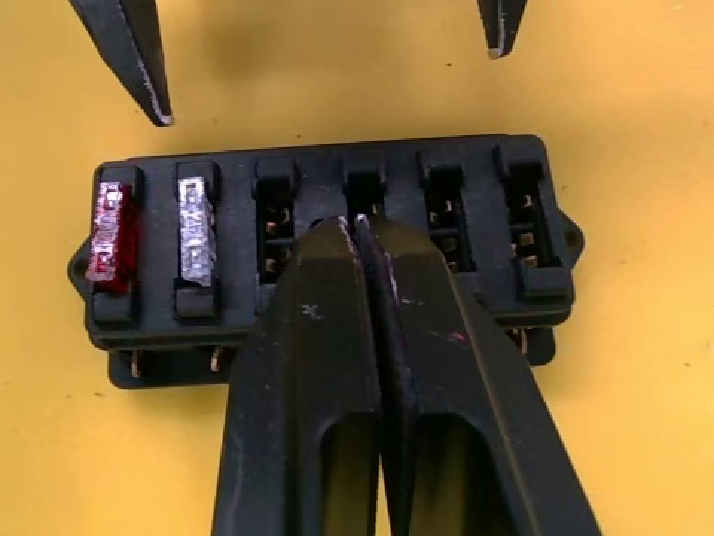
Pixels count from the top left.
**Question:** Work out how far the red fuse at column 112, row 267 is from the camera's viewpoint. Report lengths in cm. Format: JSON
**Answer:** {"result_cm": 9.8}

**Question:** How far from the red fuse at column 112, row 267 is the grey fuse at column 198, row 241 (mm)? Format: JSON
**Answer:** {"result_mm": 15}

